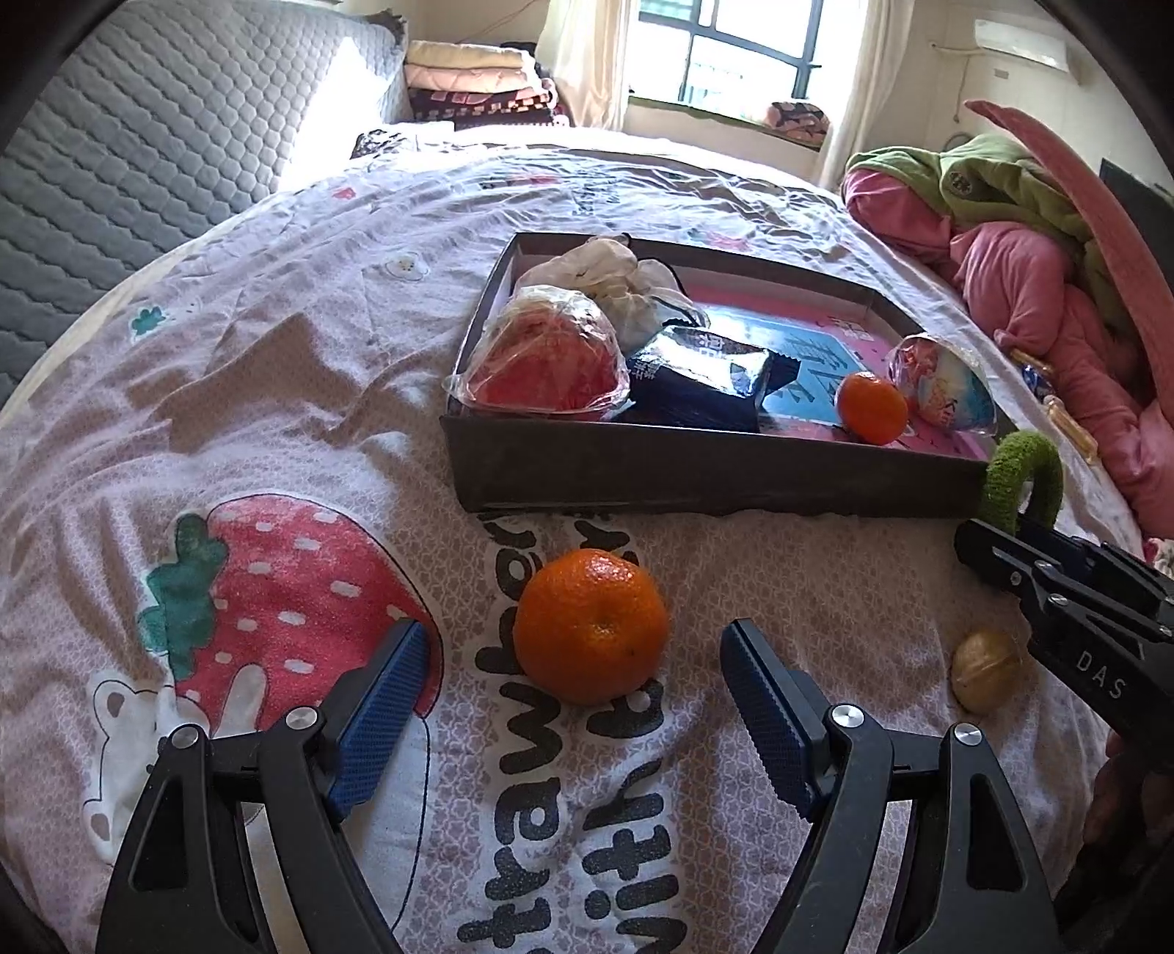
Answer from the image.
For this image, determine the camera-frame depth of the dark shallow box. Judging by eye, the dark shallow box is 5.6 in from the camera.
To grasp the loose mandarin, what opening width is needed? From the image, the width of the loose mandarin is estimated at 1.5 in.
